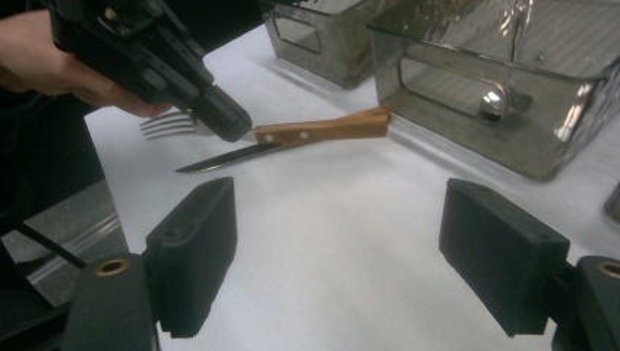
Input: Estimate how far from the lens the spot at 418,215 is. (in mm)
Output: 209 millimeters.
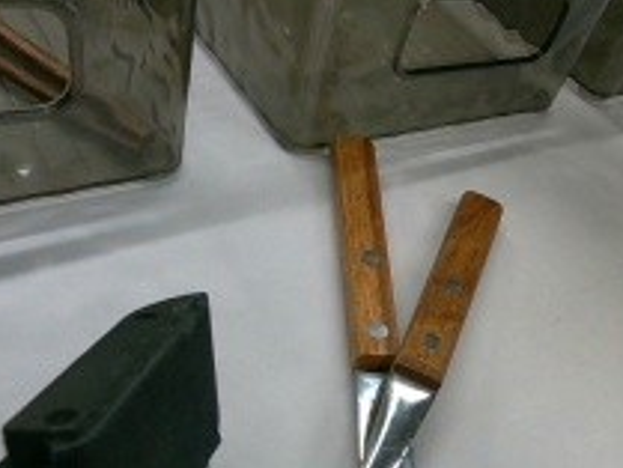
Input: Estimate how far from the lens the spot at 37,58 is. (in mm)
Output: 230 millimeters.
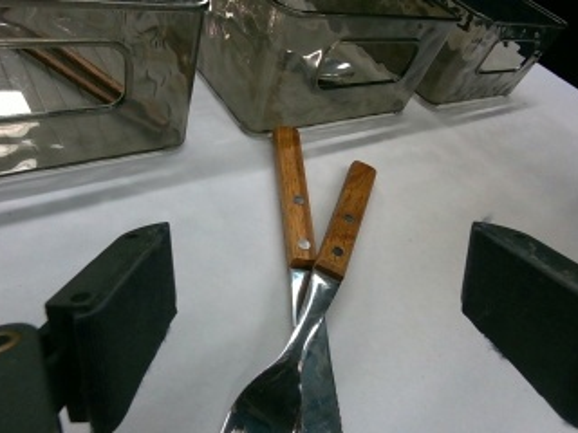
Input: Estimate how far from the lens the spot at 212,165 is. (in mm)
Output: 208 millimeters.
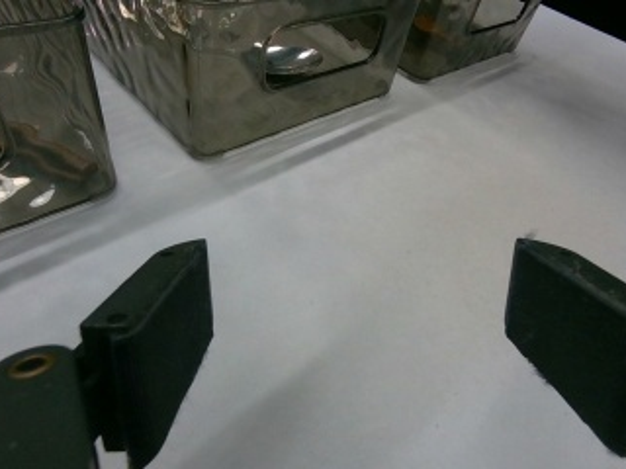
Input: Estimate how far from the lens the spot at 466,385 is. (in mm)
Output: 153 millimeters.
